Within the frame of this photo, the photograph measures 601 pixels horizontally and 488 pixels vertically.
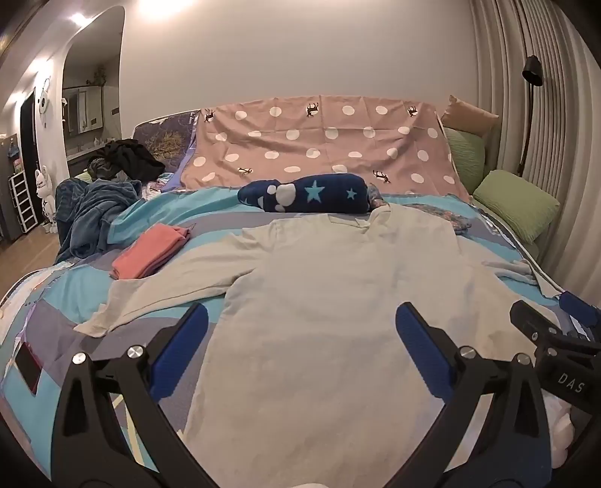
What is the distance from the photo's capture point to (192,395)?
0.17 meters

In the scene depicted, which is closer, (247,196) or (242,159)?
(247,196)

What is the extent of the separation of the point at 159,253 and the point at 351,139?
40.62 inches

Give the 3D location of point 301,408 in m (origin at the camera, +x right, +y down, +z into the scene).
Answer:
(0.001, 0.156, 0.168)

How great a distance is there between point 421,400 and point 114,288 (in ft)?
1.71

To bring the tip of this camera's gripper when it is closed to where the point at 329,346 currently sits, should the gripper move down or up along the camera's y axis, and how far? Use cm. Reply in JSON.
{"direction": "down", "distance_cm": 8.3}

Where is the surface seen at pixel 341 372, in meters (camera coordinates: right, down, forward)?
(0.041, 0.134, 0.200)

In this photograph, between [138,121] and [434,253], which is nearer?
[434,253]

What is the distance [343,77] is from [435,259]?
1249mm

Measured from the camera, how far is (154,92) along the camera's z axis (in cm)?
115.6

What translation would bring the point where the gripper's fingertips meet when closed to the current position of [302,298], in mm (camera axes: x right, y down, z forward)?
(4, 44, 165)

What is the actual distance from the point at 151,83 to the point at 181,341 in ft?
6.14

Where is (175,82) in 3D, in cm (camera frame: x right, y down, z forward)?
(-84.1, -105.5, 113.3)

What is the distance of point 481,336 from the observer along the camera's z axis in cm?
20.9

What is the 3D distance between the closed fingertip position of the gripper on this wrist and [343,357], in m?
0.13

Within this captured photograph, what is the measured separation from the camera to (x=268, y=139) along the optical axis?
110.0cm

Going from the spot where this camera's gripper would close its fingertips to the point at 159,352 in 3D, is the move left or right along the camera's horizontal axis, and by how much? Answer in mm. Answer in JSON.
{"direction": "left", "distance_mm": 50}

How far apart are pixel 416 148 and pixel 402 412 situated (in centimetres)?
123.4

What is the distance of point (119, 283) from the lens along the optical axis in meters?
0.35

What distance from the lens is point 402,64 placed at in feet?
3.44

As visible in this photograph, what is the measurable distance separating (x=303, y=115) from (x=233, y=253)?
1.02m

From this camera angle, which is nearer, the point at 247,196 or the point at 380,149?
the point at 247,196

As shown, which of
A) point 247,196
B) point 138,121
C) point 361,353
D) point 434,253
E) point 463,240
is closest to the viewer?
point 361,353

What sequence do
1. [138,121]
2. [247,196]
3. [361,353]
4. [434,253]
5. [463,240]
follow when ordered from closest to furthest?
[361,353]
[434,253]
[463,240]
[247,196]
[138,121]

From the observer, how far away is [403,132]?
1.06 metres

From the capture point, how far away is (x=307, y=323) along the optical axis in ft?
0.85

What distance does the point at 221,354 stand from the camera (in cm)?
21.8
